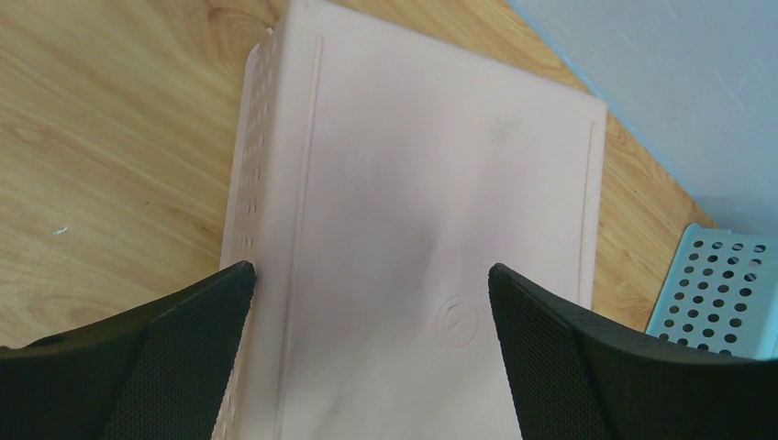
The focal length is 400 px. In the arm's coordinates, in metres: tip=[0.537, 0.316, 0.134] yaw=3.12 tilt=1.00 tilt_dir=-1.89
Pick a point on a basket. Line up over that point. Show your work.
Basket: pixel (714, 315)
Where the gripper would land: (354, 266)
Error right in the image ≈ 0.356 m
Error up in the image ≈ -0.053 m
Image right, in the arm's axes = (cos(yaw), sin(yaw)) = (cos(3.12), sin(3.12)) = (-1.000, 0.022)
Image up, in the arm's axes = (-sin(yaw), cos(yaw)) = (-0.022, -1.000)
Move = error right × image right + error up × image up = 0.356 × (-1.000, 0.022) + (-0.053) × (-0.022, -1.000) = (-0.355, 0.061) m
New position = tip + move = (0.537, 0.316) + (-0.355, 0.061) = (0.182, 0.377) m
Length of the move = √((-0.355)² + 0.061²) = 0.360 m
Lined up already (within 0.02 m)? 0.360 ≥ 0.02, so no
